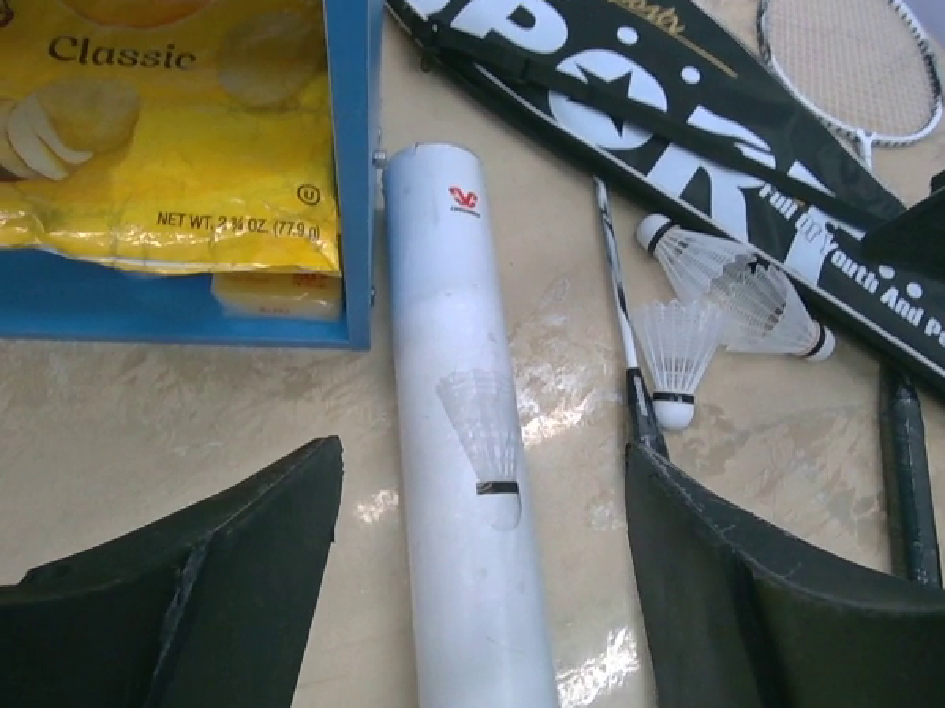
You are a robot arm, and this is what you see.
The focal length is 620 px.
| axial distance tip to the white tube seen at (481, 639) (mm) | 7 |
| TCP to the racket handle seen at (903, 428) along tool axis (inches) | 6.3 |
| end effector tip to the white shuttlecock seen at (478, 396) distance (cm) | 17.0 |
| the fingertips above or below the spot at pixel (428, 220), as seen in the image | below |
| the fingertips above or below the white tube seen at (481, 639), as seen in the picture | above |
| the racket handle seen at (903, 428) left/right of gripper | right |
